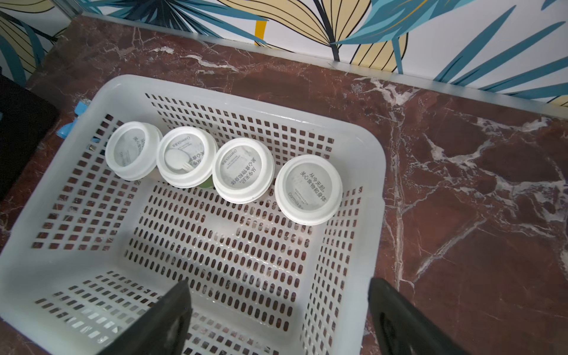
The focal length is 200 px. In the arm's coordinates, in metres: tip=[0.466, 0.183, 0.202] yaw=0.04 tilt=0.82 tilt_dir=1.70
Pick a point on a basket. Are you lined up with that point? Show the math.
Basket: pixel (246, 104)
Spot straight below the gripper: (293, 265)
Error right in the picture: about -0.045 m
Error up in the picture: about 0.156 m
Picture right, in the arm's axes = (cos(yaw), sin(yaw)) = (cos(0.04), sin(0.04)) = (0.999, 0.040)
Picture up, in the arm's axes = (-sin(yaw), cos(yaw)) = (-0.040, 0.999)
Move = error right * picture right + error up * picture up = -0.045 * (0.999, 0.040) + 0.156 * (-0.040, 0.999) = (-0.051, 0.154) m
Target = tip + move = (0.466, 0.183) + (-0.051, 0.154) = (0.415, 0.337) m
Distance to move = sqrt((-0.051)^2 + 0.154^2) = 0.162 m
Lined up (within 0.02 m)? 0.162 >= 0.02, so no
